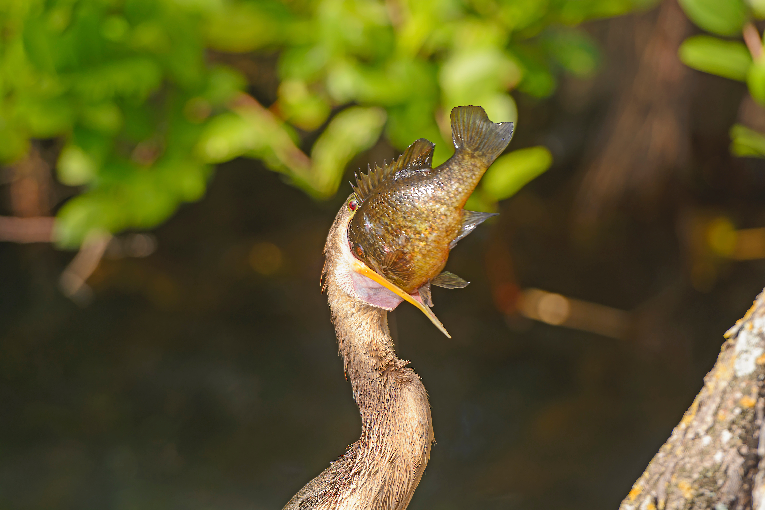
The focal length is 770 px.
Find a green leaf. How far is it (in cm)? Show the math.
Location: (343, 145)
Edge pixels: (313, 186), (371, 108)
Size in pixels = √((371 − 313)² + (186 − 108)²) = 97 px
True size ≈ 8.2 cm
Depth = focal length × true size / size in pixels = 770 × 8.2 / 97 = 65.1 cm
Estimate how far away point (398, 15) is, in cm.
61.8
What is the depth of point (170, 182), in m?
0.664
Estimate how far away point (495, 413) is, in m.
0.907
